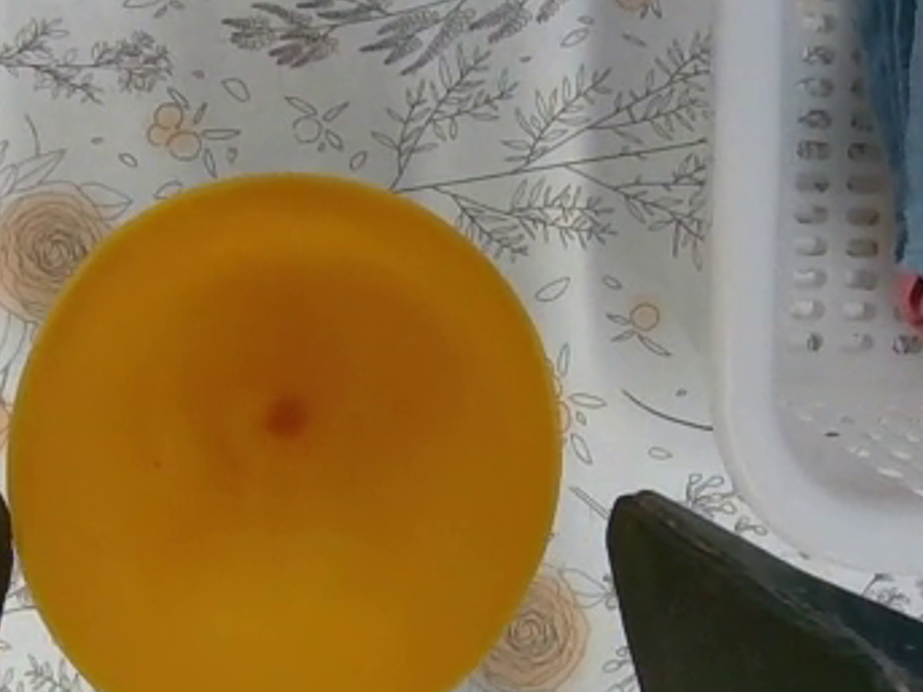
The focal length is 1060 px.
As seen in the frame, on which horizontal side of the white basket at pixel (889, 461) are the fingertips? left
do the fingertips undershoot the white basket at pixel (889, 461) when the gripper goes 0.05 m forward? yes
